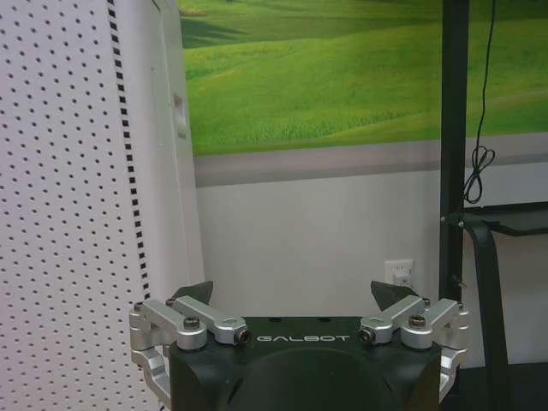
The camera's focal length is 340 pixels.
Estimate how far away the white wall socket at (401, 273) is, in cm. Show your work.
Physical size ≈ 7.9 cm
Endpoints: (384, 273), (412, 273)
Apparent size = 412 - 384 = 28 px
Depth = focal length * physical size / apparent size = 340 * 7.9 / 28 = 95.9 cm
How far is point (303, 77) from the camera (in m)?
0.92
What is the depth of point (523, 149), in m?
0.96
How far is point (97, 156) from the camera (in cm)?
41.2
